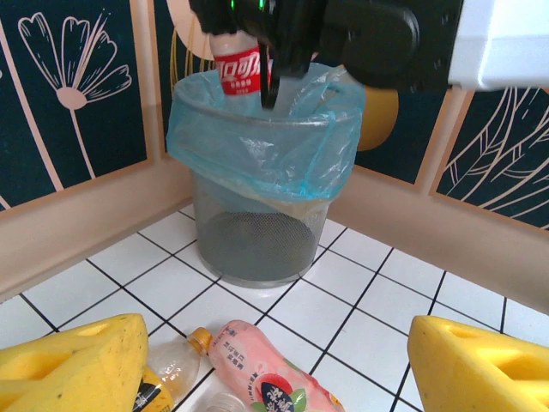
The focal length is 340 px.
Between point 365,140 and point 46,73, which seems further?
point 365,140

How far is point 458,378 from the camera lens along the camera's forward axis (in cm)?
7.0

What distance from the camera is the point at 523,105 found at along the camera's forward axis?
52.0 cm

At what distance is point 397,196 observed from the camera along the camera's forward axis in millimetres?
695

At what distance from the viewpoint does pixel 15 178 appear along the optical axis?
18.41 inches

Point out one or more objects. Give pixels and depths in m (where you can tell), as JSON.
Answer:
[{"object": "orange-capped bottle", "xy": [176, 360], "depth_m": 0.369}, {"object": "pink-labelled bottle", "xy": [266, 378], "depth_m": 0.359}, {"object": "Coca-Cola bottle", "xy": [238, 70]}, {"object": "bin", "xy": [257, 245], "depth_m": 0.476}, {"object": "light-blue bag", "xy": [214, 137], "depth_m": 0.389}]

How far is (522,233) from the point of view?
1.928 ft

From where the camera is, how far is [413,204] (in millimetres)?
681

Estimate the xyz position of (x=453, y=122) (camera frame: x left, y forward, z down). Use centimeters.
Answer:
(-31.4, 58.6, -14.9)

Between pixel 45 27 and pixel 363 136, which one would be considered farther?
pixel 363 136

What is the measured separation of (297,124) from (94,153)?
1.190 feet

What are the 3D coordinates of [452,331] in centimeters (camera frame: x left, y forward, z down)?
(-4.2, 8.0, 2.9)

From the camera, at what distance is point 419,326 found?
8.7cm

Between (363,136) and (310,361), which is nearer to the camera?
(310,361)

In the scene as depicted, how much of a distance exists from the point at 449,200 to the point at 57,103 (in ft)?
2.207

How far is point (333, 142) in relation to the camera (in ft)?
1.331

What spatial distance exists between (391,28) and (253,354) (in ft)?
1.095

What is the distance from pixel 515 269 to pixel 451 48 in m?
0.586
